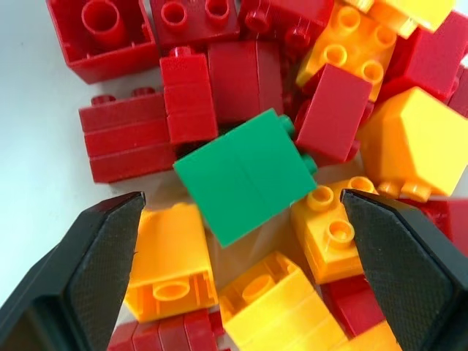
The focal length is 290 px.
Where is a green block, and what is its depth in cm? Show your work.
Pixel: (249, 175)
Edges: (198, 205), (295, 147)
Apparent span = √((295 − 198)² + (205 − 147)²) = 113 px
Real span ≈ 3.6 cm
Depth = focal length × real span / apparent span = 290 × 3.6 / 113 = 9.2 cm
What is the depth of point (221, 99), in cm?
10.6
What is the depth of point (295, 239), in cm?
12.3
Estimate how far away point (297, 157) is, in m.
0.094
